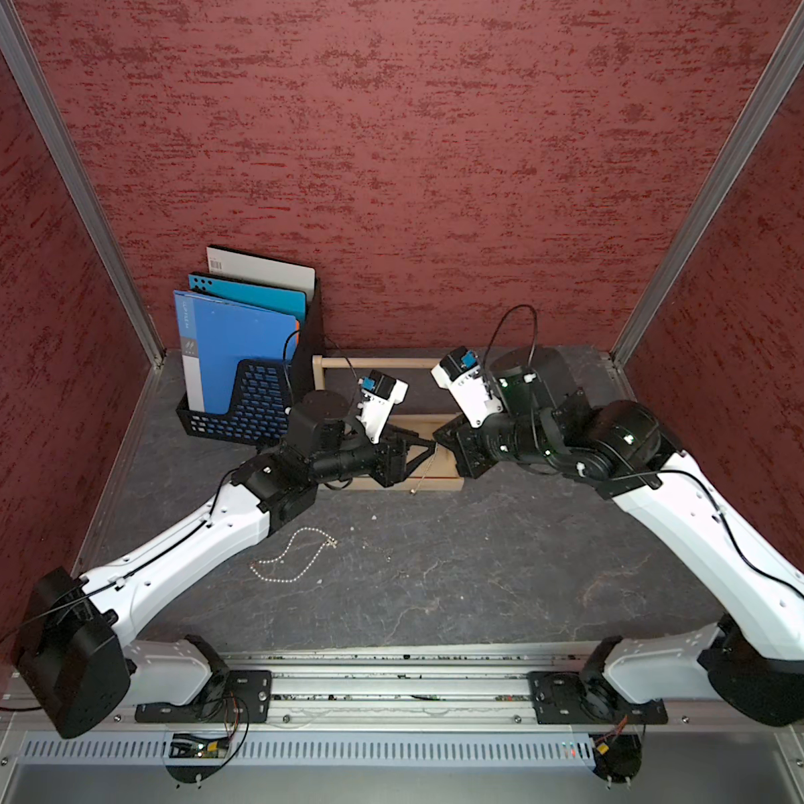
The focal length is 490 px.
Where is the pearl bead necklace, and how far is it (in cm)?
(330, 542), 91.5 cm
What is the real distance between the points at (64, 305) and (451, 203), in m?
0.758
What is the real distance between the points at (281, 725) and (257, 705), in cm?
4.6
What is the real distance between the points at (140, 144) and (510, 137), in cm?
66.1
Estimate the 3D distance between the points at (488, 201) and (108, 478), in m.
0.983
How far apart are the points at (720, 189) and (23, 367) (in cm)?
128.0
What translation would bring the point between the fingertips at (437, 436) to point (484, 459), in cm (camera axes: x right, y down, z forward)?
4.2, 2.1, -9.1
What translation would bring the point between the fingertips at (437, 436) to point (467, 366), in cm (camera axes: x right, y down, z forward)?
2.0, -8.9, -10.7
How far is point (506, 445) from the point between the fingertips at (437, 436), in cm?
14.7
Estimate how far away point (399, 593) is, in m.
0.861
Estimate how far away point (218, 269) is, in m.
1.014
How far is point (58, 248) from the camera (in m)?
0.887
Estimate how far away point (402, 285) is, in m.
1.108
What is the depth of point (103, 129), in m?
0.855
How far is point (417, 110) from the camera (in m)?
0.821
